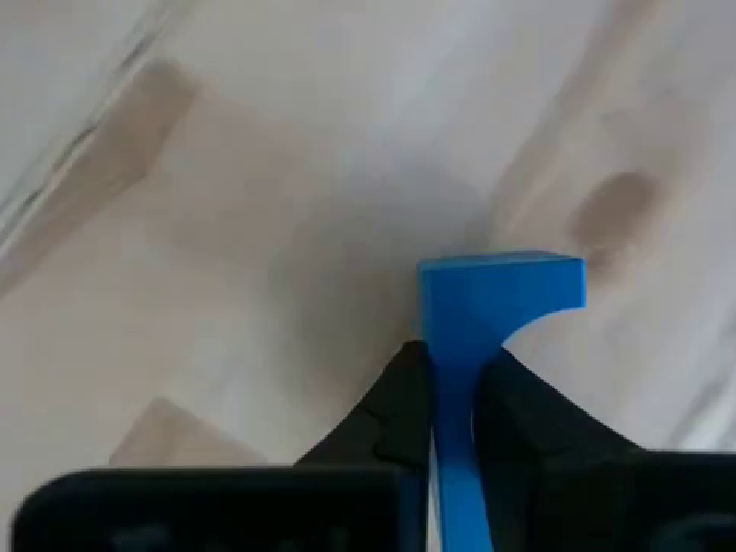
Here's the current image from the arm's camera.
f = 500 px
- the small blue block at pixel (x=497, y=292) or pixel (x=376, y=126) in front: The small blue block at pixel (x=497, y=292).
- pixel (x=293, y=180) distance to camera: 11.8 cm.
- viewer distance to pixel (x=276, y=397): 12.1 cm.
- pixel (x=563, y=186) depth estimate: 12.6 cm.
